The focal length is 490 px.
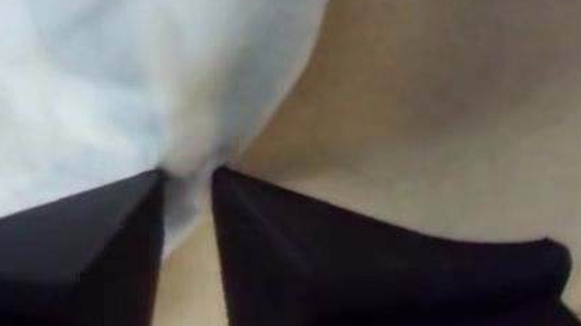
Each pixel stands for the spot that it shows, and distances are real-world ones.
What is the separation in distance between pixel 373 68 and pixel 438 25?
16 millimetres

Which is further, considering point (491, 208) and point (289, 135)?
point (491, 208)

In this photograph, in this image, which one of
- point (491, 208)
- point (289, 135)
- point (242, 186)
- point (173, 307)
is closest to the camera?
point (242, 186)

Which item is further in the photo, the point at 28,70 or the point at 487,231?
the point at 487,231

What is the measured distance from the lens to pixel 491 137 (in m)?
0.11

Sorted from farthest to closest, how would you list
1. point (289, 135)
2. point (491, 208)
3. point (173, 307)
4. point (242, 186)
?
point (173, 307), point (491, 208), point (289, 135), point (242, 186)

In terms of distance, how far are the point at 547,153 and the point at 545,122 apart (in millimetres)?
11

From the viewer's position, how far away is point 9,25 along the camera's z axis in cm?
8.5

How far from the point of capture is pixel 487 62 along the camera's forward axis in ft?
0.33

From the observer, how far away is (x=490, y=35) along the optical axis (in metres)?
0.10

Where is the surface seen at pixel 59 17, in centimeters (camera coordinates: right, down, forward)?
(-4.5, -2.8, 8.5)

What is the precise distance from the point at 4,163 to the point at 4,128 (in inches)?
0.44

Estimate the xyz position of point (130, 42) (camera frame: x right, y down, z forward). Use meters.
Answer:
(-0.031, -0.023, 0.088)

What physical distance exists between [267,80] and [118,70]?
0.100ft

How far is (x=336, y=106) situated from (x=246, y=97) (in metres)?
0.02

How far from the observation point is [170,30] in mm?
86

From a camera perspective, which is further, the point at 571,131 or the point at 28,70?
the point at 571,131

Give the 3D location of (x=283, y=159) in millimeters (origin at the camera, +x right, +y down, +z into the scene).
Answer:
(-2, -1, 113)

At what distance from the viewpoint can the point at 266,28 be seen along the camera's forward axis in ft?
0.29

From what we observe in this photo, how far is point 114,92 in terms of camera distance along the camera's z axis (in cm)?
9.5

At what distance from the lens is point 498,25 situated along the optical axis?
3.75 inches

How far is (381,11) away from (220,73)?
1.36 inches

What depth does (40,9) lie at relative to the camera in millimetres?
83
